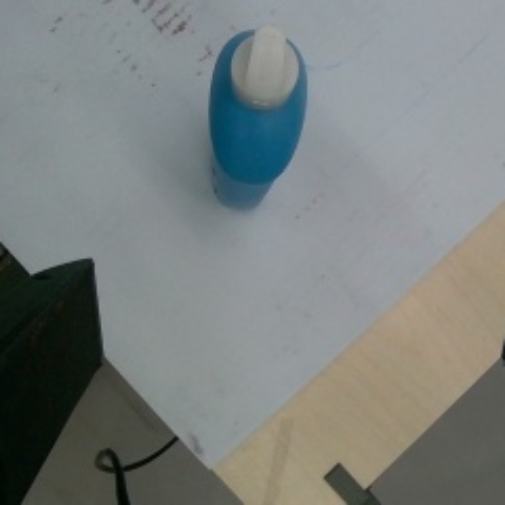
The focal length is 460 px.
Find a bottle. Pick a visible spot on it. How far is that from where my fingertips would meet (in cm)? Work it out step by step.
Where the fingertips would meet: pixel (294, 278), depth ≈ 11.2 cm
Bottle: pixel (255, 118), depth ≈ 23.3 cm
Ahead = object depth - fingertip depth = 23.3 - 11.2 = 12.1 cm
Right of the fingertips ≈ -1.0 cm
Down from the fingertips ≈ -7.4 cm
Straight-line distance = sqrt(ahead^2 + right^2 + down^2) = sqrt(12.1^2 + (-1.0)^2 + (-7.4)^2) = 14.2 cm
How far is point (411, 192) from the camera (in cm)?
42.0
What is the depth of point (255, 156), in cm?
24.7
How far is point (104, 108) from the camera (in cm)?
40.0
